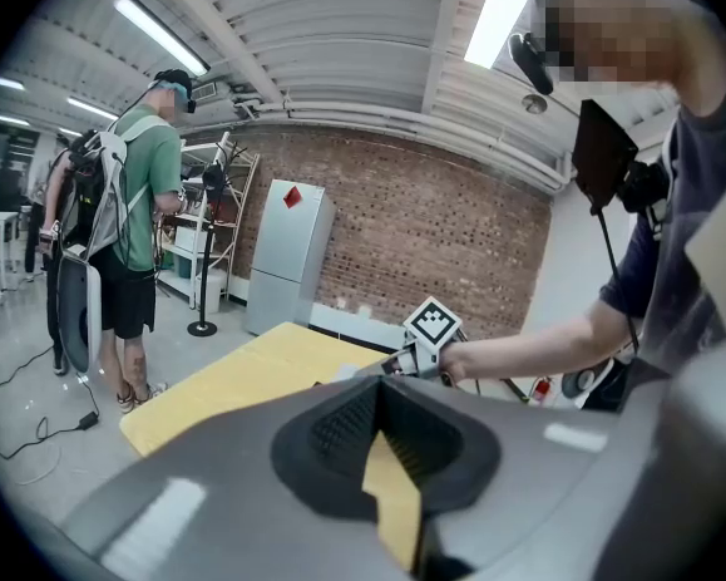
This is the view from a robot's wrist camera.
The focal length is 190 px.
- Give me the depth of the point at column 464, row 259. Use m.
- About 1.93 m.
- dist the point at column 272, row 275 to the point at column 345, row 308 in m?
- That's roughly 0.91 m.
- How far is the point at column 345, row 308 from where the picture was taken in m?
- About 2.20 m from the camera.
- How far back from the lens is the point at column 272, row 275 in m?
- 1.61 m from the camera.
